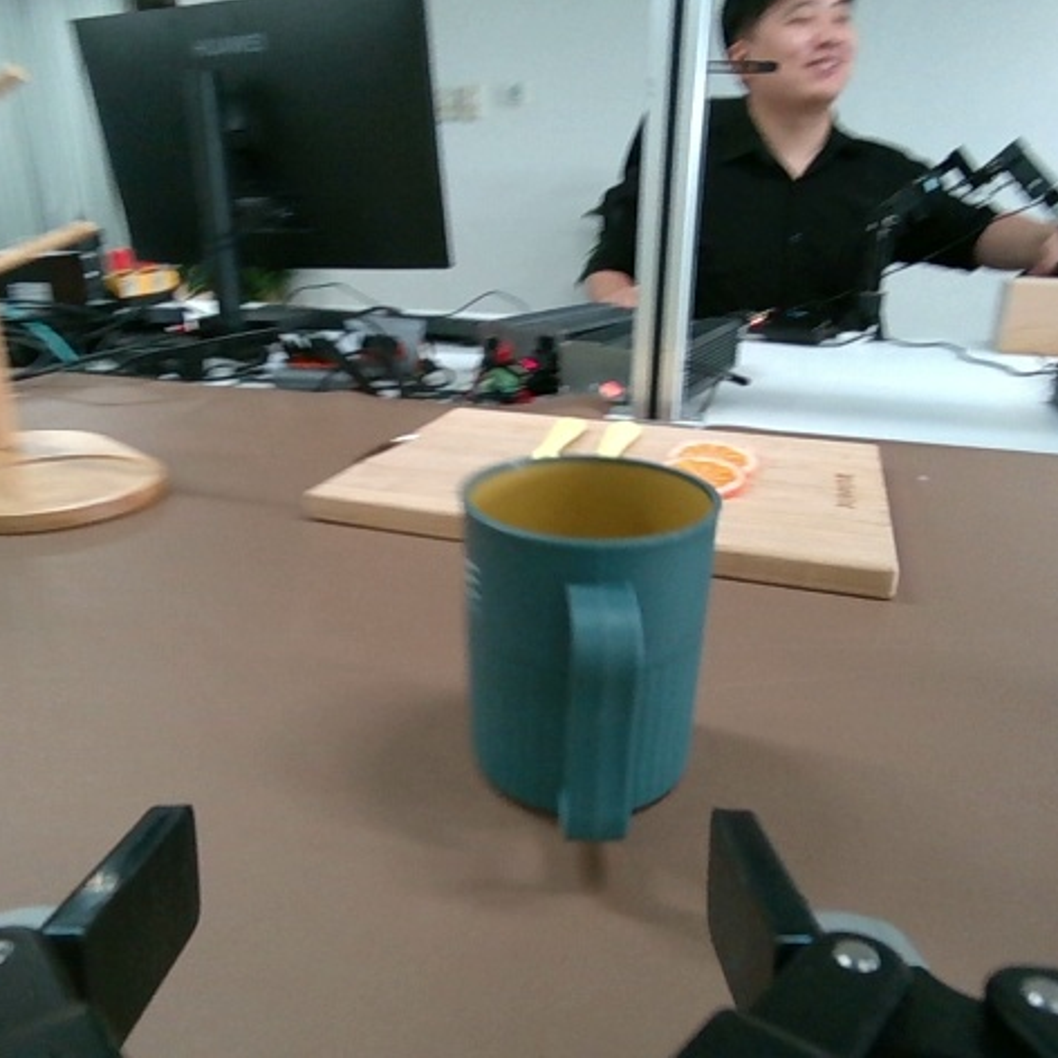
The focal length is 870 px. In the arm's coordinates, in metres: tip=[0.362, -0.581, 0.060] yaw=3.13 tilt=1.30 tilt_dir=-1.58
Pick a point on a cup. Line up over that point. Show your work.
Cup: pixel (586, 548)
Where the gripper would land: below the image
Error right in the image ≈ 0.033 m
Error up in the image ≈ 0.090 m
Image right, in the arm's axes = (cos(yaw), sin(yaw)) = (cos(3.13), sin(3.13)) = (-1.000, 0.012)
Image up, in the arm's axes = (-sin(yaw), cos(yaw)) = (-0.012, -1.000)
Move = error right · image right + error up · image up = 0.033 · (-1.000, 0.012) + 0.090 · (-0.012, -1.000) = (-0.034, -0.090) m
Goal = tip + move = (0.362, -0.581) + (-0.034, -0.090) = (0.328, -0.671) m
Distance to move = √((-0.034)² + (-0.090)²) = 0.096 m
Lined up to begin with (within 0.02 m)? 0.096 ≥ 0.02, so no
